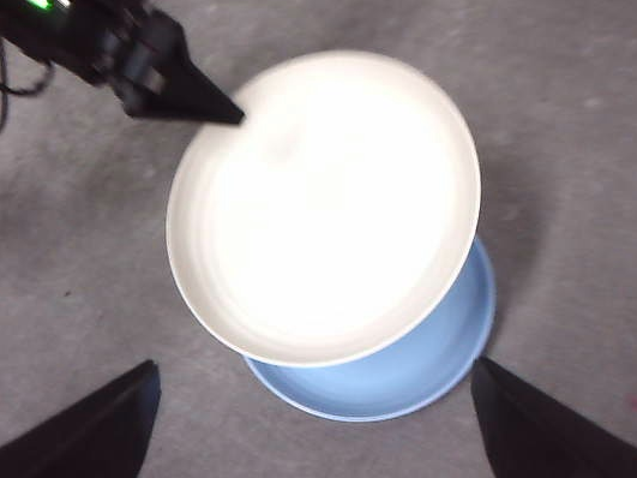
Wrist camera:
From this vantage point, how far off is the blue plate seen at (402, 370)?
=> 15.5 in.
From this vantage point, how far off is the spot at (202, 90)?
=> 13.4 in.
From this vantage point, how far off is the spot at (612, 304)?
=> 15.8 in.
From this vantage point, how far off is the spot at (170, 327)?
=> 17.4 in.
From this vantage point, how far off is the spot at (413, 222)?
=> 13.3 in.
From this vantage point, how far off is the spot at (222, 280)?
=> 13.8 in.
